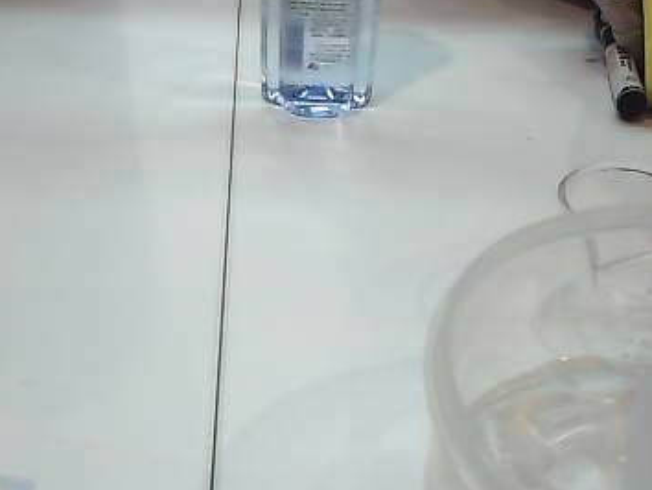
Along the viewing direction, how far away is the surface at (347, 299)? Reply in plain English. The surface at (347, 299) sits 32.6 centimeters from the camera.
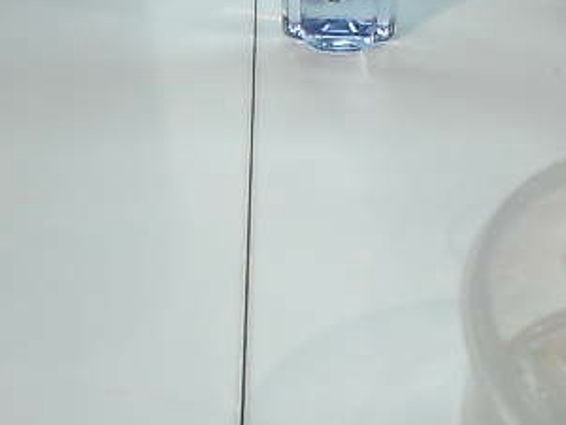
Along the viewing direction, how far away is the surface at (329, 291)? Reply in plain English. The surface at (329, 291) sits 30.1 centimeters from the camera.
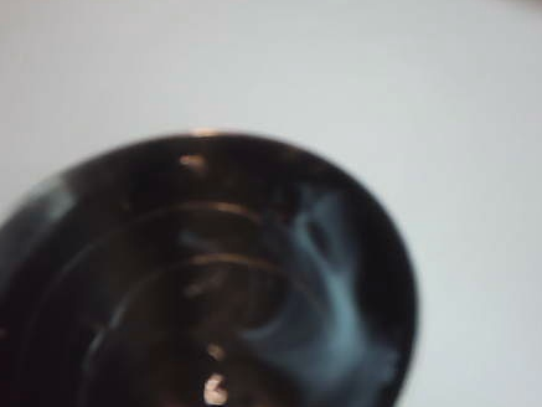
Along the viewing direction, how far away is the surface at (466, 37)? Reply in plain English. The surface at (466, 37) sits 35.9 centimeters from the camera.
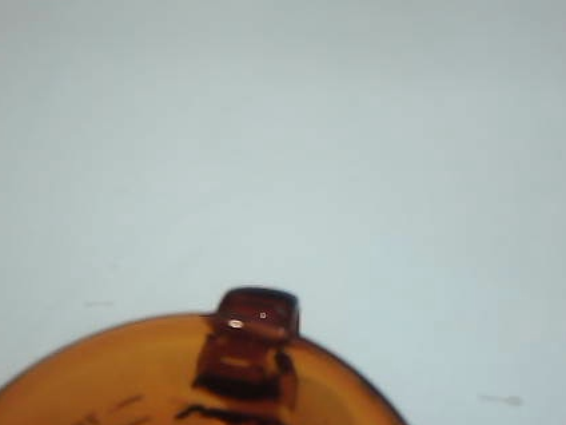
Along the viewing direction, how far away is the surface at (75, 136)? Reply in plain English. The surface at (75, 136) sits 21.0 centimeters from the camera.
